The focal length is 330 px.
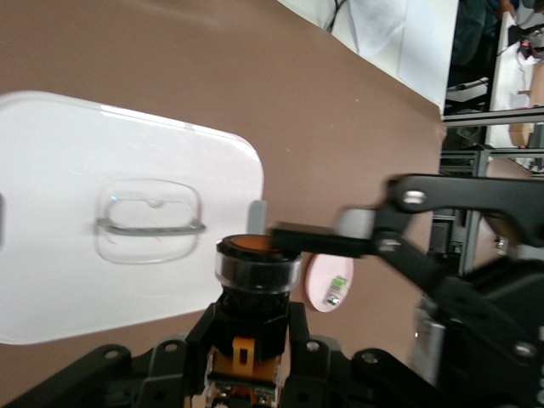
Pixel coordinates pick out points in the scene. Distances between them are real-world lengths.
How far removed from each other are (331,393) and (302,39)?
723 mm

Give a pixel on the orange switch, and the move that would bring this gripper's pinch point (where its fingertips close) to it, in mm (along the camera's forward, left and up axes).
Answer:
(254,272), offset (-40, -3, 38)

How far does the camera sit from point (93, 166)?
322 mm

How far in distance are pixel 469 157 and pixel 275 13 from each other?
62.04 inches

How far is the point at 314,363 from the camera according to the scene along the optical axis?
0.107 meters

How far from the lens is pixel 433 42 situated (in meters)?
1.114

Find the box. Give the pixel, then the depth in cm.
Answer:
[52,255], 30.6 cm

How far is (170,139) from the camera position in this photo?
37.5 cm

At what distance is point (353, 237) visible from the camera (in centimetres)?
14.6

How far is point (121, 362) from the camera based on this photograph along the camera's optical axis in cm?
10.6

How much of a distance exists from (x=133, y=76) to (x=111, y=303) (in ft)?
1.058

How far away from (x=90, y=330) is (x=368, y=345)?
0.904m

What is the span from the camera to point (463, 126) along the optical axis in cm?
127.4

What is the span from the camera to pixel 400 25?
3.134 feet

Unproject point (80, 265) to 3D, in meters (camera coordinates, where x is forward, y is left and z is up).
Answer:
(0.323, 0.192, -0.057)

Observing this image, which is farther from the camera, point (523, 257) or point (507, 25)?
point (507, 25)

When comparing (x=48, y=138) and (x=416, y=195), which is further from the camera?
(x=48, y=138)

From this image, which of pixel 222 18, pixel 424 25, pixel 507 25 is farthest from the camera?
pixel 507 25

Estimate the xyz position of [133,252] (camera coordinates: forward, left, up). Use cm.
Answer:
(35.7, 15.4, -4.8)
